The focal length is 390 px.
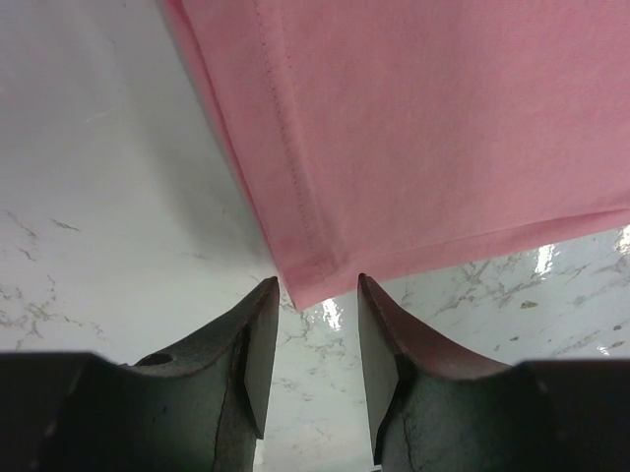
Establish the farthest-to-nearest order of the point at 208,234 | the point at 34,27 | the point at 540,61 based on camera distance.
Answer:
the point at 208,234 > the point at 540,61 > the point at 34,27

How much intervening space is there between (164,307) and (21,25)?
11.1 centimetres

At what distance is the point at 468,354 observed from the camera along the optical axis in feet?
0.260

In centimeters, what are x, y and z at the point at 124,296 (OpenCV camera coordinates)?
(-8.2, 2.5, 16.0)

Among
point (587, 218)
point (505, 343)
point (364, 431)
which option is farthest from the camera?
point (364, 431)

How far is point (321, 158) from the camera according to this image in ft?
0.429

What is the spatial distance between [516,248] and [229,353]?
0.143 m

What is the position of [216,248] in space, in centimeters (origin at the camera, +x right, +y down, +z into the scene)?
(-4.1, 0.4, 15.0)

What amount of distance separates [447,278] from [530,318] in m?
0.073

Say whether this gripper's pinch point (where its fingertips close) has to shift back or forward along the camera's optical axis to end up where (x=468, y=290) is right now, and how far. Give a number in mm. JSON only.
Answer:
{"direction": "forward", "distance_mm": 43}

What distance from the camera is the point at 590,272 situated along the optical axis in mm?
197

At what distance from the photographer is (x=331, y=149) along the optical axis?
129 millimetres

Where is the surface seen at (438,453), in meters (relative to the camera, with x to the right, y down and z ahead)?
(0.018, 0.032, 0.057)

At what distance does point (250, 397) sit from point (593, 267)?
0.189 meters

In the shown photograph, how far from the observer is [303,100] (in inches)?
4.59

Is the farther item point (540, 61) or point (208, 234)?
point (208, 234)

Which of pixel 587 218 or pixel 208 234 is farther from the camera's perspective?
pixel 587 218

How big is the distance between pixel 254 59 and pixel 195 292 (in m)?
0.100

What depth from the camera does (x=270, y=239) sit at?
147 millimetres

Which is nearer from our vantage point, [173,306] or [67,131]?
[67,131]

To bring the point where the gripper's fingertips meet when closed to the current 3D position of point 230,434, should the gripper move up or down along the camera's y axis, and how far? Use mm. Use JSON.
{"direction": "down", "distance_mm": 19}

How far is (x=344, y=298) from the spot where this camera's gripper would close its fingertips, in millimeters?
36

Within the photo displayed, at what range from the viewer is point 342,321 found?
19.4 centimetres

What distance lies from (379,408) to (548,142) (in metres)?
0.112

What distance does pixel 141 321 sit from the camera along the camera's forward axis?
0.172 metres

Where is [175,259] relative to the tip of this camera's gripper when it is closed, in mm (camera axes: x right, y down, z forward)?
(-55, -10, 2)

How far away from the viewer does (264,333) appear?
11.1cm
